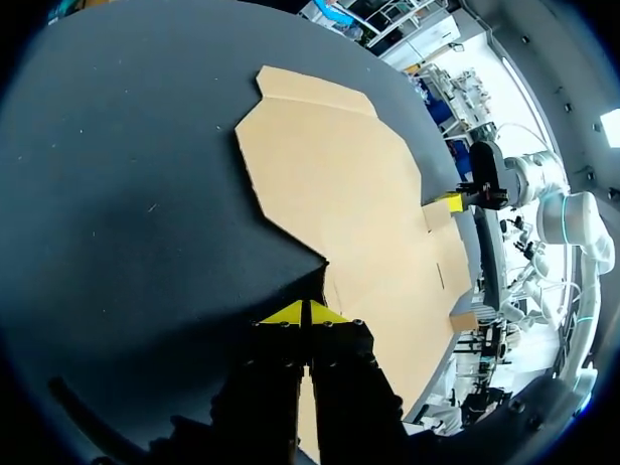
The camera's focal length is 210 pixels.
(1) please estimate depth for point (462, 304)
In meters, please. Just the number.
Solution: 0.32
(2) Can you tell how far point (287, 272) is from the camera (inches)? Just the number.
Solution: 5
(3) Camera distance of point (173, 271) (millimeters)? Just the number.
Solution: 88
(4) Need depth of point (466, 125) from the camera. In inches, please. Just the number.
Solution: 110
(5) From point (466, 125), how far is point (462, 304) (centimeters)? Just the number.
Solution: 421
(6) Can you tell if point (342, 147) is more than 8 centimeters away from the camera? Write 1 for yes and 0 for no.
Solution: 1
